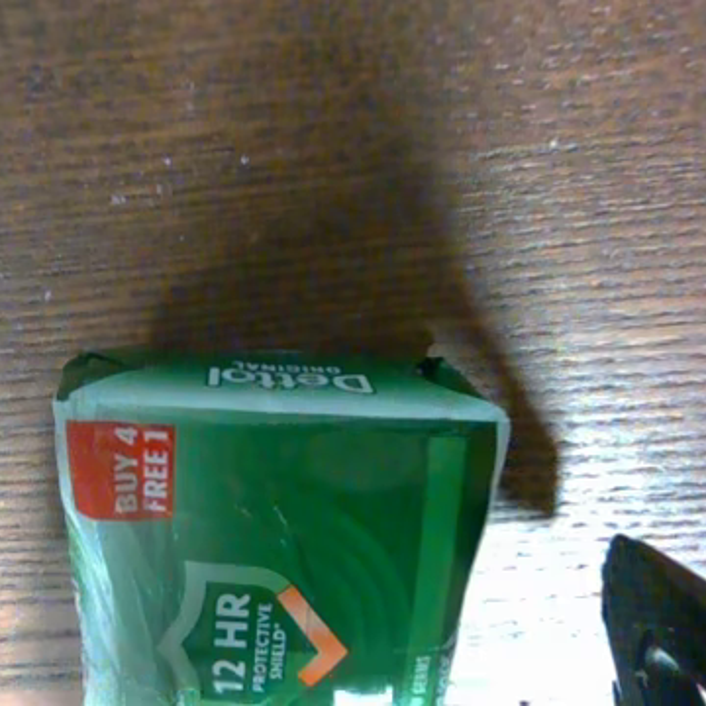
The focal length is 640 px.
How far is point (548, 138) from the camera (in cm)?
9.0
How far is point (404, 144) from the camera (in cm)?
9.1
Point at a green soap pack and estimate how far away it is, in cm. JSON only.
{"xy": [277, 477], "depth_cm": 7.4}
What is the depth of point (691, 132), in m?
0.09
